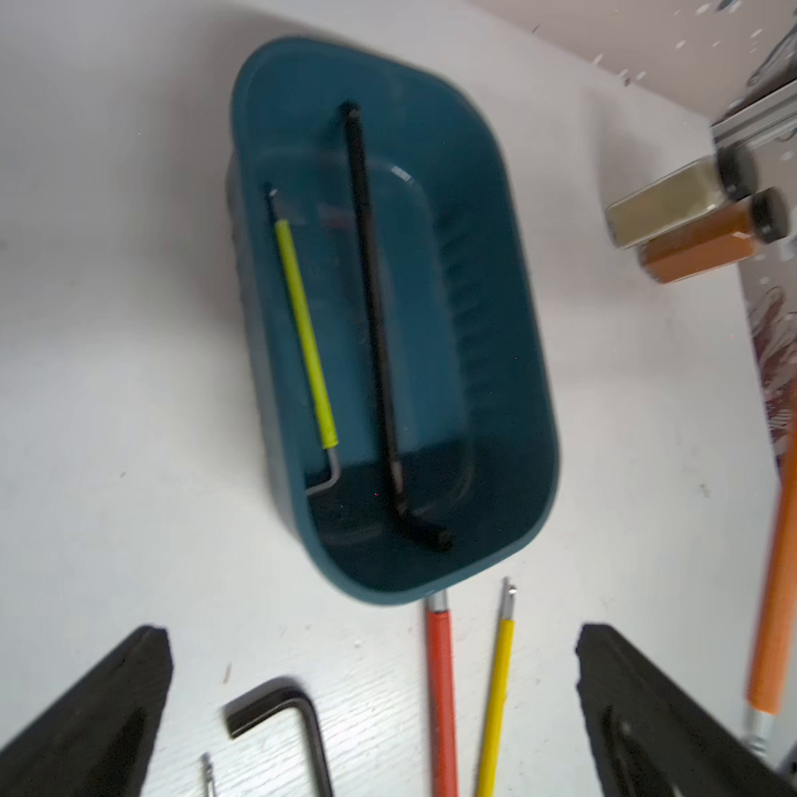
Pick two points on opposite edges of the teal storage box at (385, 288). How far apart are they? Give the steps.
True span: about 24.6 cm
Edges: (346, 48), (435, 590)
Span in pixels = sqrt((435 - 346)^2 + (590 - 48)^2) = 549 px
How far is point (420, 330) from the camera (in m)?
0.299
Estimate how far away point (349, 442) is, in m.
0.263
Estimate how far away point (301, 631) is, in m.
0.235
